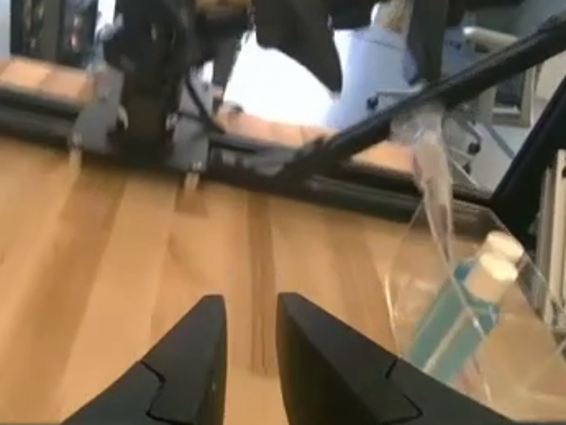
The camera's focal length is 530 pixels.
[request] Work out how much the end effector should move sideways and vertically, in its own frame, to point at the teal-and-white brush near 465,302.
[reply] Right by 140 mm, down by 94 mm
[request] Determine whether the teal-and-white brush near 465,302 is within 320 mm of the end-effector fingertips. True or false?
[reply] True
